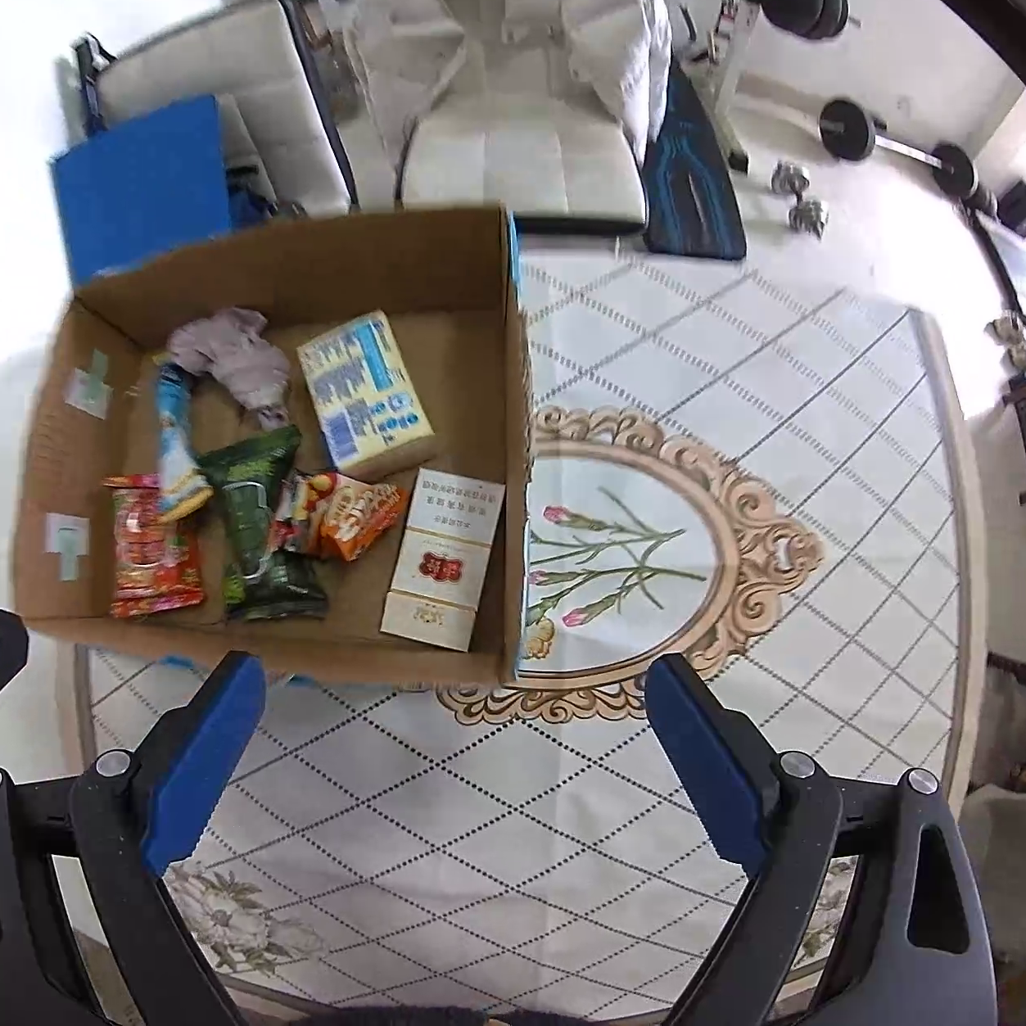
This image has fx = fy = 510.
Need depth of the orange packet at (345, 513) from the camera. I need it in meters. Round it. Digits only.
0.28
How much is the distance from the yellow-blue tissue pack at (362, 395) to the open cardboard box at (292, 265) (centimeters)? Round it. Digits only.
10
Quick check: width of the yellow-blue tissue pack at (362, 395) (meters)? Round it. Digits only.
0.06
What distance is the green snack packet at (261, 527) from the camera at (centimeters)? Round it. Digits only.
29
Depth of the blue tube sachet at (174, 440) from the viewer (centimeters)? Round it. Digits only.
30
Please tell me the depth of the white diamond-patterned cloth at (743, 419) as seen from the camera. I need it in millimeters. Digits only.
318
